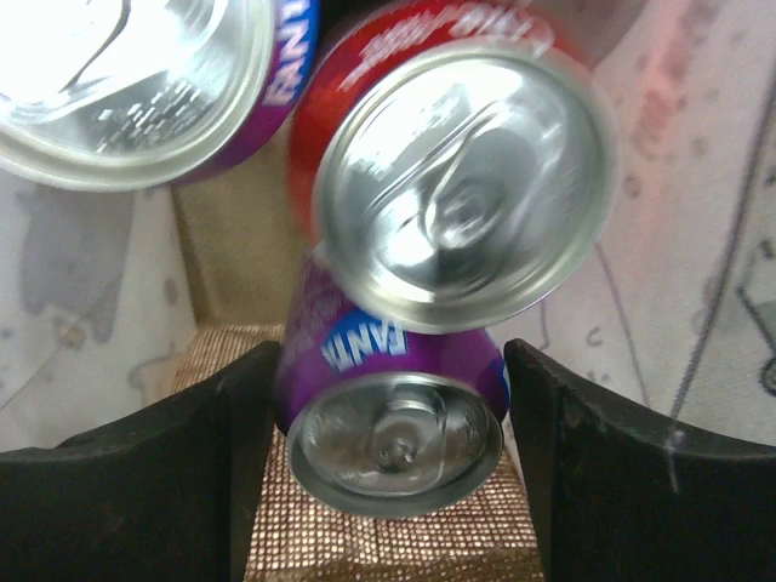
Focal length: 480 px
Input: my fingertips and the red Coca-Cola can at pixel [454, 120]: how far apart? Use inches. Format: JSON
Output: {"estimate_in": 3.4}
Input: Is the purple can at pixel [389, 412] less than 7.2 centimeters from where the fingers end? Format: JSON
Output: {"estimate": true}
